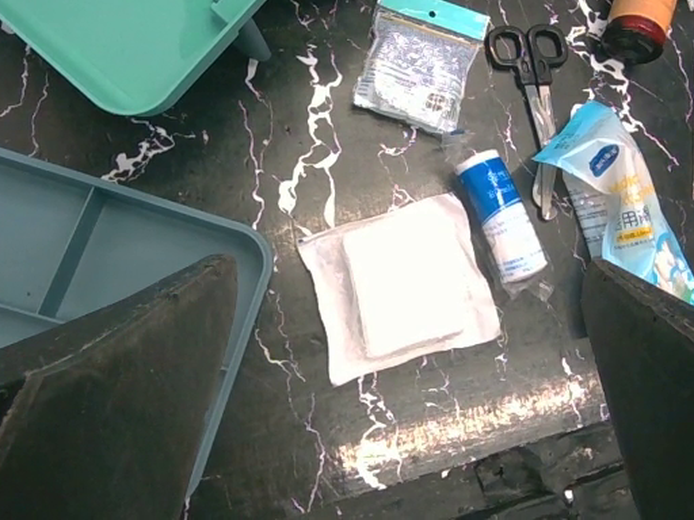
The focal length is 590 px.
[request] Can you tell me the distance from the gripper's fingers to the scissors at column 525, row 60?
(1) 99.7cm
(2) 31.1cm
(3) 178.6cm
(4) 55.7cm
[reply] (2) 31.1cm
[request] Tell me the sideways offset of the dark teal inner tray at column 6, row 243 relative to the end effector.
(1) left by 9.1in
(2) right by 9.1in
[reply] (1) left by 9.1in
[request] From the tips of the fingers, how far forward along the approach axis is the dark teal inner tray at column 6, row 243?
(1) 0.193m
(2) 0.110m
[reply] (2) 0.110m
